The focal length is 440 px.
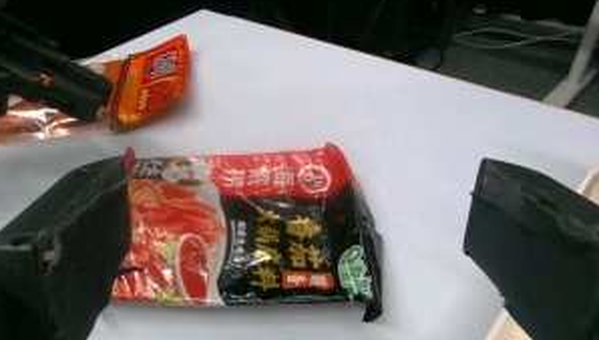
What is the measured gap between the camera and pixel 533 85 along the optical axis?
1678 millimetres

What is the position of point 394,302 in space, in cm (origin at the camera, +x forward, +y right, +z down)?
(29.0, 6.1, 8.5)

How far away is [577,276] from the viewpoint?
0.235 feet

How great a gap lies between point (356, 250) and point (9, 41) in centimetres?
30.0

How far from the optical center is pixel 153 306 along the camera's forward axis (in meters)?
0.29

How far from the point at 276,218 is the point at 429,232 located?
4.47 inches

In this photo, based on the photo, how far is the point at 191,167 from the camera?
35.8cm

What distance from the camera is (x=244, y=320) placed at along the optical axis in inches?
11.13

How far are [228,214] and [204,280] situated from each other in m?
0.06

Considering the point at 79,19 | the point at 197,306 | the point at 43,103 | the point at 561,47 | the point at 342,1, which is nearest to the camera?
the point at 197,306

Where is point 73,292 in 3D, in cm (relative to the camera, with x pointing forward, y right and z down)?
(6.9, -3.7, 2.0)

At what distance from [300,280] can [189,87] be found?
1.061ft

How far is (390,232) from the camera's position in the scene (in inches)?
13.26

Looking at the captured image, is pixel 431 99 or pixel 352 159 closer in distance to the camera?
pixel 352 159

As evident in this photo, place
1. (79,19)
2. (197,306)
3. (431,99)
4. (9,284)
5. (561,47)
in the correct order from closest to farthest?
(9,284) → (197,306) → (431,99) → (79,19) → (561,47)

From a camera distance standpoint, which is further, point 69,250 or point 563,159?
point 563,159

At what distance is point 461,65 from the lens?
71.72 inches

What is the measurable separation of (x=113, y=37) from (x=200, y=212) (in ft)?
3.85

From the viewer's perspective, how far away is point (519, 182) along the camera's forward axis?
0.280 feet

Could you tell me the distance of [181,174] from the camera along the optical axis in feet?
1.15

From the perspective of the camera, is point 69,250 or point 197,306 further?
point 197,306

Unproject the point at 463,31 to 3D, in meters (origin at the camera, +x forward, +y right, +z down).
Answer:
(2.058, 0.739, -0.633)
